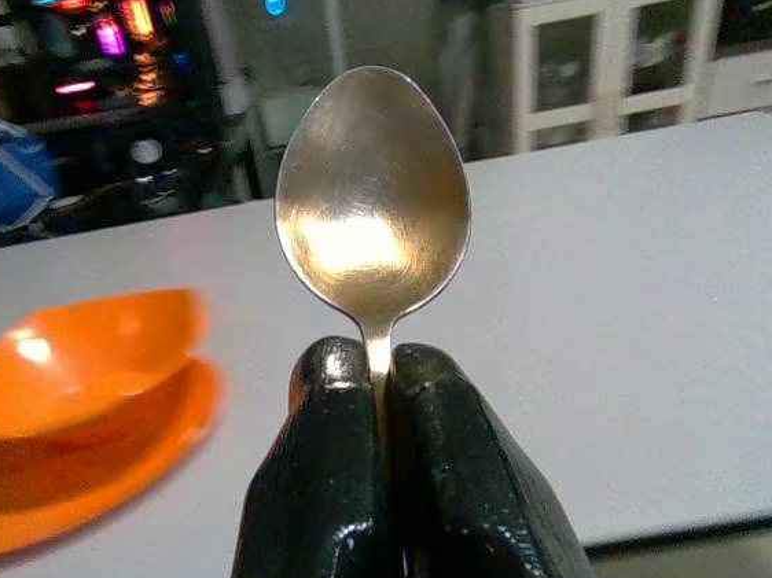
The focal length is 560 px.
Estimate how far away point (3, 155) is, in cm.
95.4
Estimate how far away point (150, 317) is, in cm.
42.9
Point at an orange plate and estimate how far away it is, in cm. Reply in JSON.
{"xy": [72, 361], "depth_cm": 43.0}
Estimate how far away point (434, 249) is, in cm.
11.5
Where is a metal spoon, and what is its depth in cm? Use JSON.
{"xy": [374, 199], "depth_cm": 11.7}
